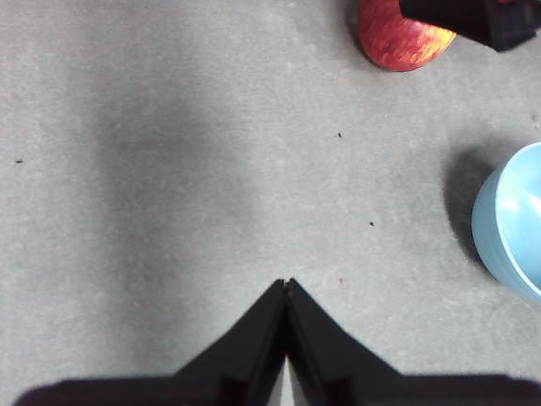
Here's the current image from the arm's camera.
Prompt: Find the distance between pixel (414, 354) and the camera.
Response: I'd say 29.8 cm.

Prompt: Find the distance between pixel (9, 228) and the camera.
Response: I'd say 26.2 cm.

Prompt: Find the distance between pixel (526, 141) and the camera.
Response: I'd say 36.9 cm.

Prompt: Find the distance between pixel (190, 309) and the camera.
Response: I'd say 27.2 cm.

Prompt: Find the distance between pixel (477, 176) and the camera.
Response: I'd say 34.9 cm.

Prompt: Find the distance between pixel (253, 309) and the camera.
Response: I'd say 10.8 cm.

